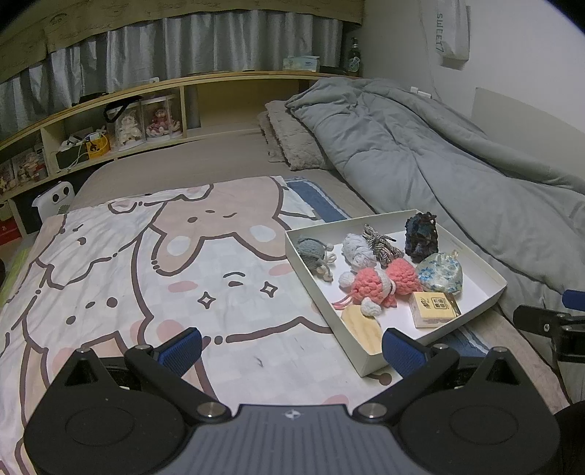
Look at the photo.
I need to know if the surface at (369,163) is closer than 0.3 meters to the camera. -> no
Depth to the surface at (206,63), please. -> 1.084 meters
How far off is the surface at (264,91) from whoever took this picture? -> 1.236 meters
